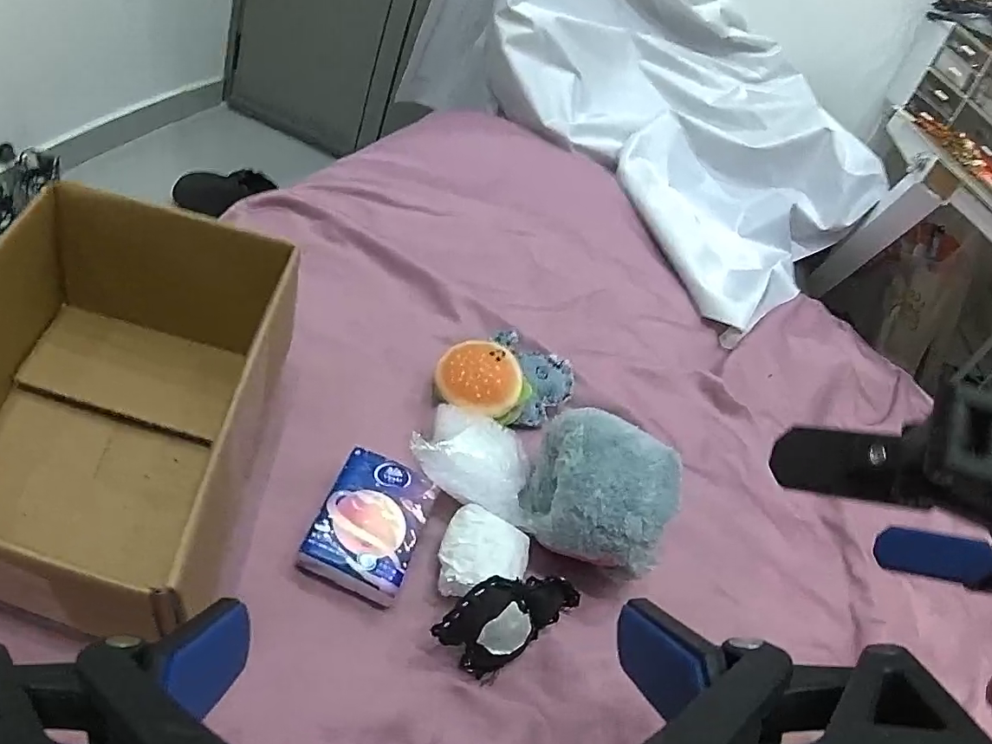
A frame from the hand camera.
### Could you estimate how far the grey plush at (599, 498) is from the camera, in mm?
280mm.

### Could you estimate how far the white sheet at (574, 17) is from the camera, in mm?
603mm.

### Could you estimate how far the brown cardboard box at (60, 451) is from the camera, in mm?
290mm.

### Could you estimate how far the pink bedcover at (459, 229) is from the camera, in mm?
485mm.

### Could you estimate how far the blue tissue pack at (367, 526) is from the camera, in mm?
299mm.

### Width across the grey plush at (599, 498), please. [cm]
7.1cm.

